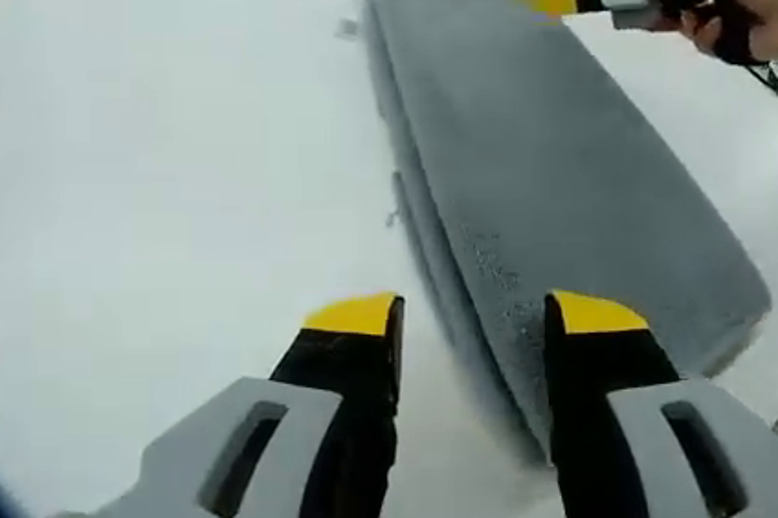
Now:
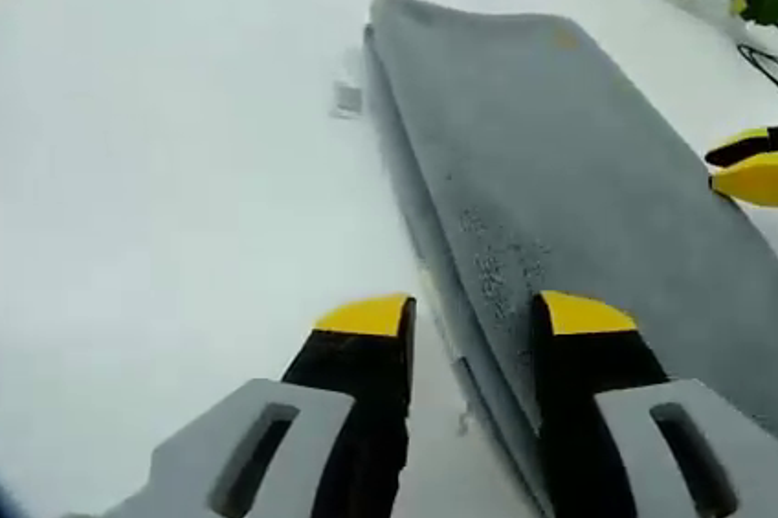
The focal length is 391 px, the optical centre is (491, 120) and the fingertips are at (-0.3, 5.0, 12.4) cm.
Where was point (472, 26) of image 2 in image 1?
out of view
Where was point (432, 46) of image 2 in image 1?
out of view
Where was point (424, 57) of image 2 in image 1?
[415, 13]
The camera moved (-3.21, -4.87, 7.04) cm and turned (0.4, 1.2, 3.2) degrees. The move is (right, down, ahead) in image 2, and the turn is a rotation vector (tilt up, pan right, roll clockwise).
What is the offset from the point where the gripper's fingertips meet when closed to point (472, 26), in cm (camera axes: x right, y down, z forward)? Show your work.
Same point in image 1: out of view, so can't triangulate
Depth ≈ 26.1 cm
Right of the camera = (x - centre x) × depth / focal length = (472 - 491) × 26.1 / 391 = -1.3 cm
Down from the camera = (y - centre y) × depth / focal length = (26 - 120) × 26.1 / 391 = -6.3 cm
From the fingertips = (right, down, depth) - fingertips = (-1.3, -6.3, 26.1) - (-0.3, 5.0, 12.4) = (-1.0, -11.3, 13.7) cm
Between the fingers? no
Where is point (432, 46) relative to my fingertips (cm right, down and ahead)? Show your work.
Same point in image 1: out of view, so can't triangulate
Depth ≈ 22.9 cm
Right of the camera ≈ -3.6 cm
Down from the camera ≈ -4.4 cm
From the fingertips = (right, down, depth) - fingertips = (-3.6, -4.4, 22.9) - (-0.3, 5.0, 12.4) = (-3.3, -9.4, 10.5) cm
Between the fingers? no
